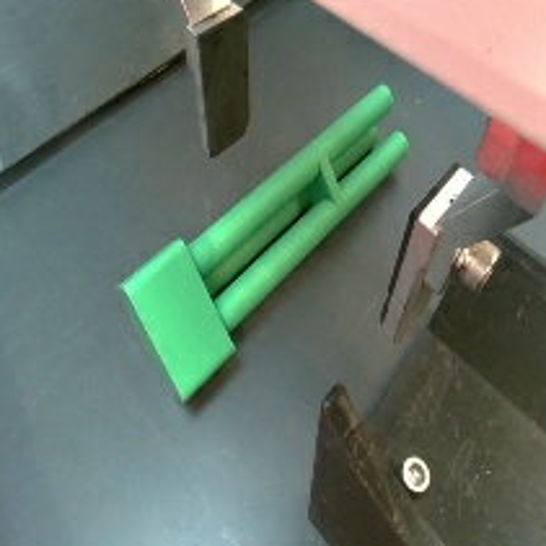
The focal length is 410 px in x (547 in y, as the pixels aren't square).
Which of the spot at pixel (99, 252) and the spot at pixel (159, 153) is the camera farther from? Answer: the spot at pixel (159, 153)
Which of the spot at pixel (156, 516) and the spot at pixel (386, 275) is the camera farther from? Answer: the spot at pixel (386, 275)
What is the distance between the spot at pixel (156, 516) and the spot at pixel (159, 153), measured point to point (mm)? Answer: 151 mm
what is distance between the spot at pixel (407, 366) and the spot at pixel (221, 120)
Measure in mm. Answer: 103 mm
